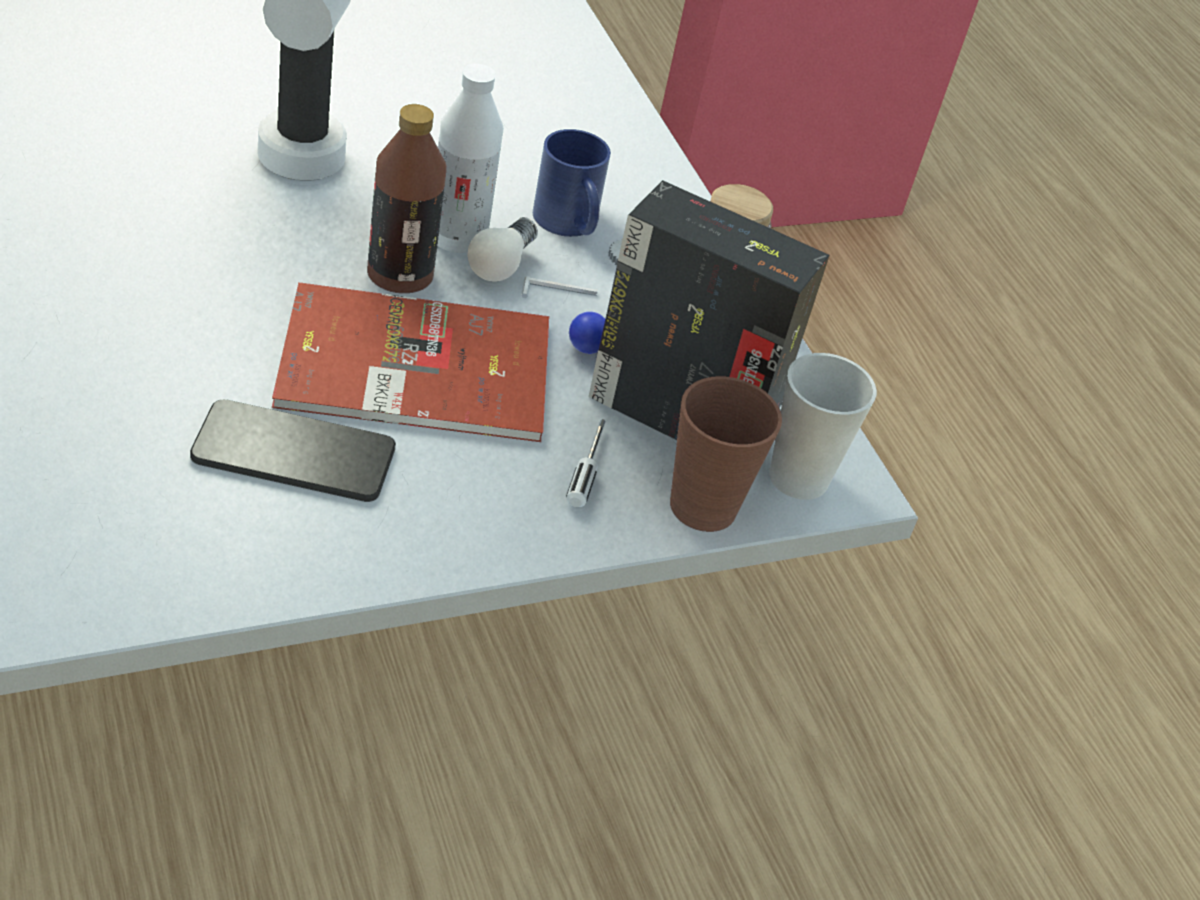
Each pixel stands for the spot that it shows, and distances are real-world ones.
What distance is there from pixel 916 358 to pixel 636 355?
1.456 m

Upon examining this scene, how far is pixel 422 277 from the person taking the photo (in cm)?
154.6

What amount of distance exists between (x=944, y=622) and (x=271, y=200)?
121.2 centimetres

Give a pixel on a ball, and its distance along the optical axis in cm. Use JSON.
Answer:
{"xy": [586, 332], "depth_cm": 150.4}

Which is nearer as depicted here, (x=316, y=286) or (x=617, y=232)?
(x=316, y=286)

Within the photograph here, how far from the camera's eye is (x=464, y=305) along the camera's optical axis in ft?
5.031

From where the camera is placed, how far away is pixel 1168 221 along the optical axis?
323.4 cm

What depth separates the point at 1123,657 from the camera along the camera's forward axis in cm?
238.3

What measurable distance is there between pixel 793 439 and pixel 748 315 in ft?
0.386

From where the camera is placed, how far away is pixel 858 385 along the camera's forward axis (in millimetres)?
1407

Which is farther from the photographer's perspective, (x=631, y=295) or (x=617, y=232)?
(x=617, y=232)

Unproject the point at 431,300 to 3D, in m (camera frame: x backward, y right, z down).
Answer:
(-1.531, -0.155, -0.138)

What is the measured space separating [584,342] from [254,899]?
812 mm

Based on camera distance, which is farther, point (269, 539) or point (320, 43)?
point (320, 43)

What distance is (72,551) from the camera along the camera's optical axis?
1.267 metres

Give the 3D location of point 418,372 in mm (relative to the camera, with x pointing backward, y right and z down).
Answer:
(-1458, -159, -68)

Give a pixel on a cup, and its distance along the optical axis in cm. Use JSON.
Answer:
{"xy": [715, 464], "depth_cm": 132.7}

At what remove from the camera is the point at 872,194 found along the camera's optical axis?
302.5cm

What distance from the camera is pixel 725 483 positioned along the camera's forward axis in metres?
1.343
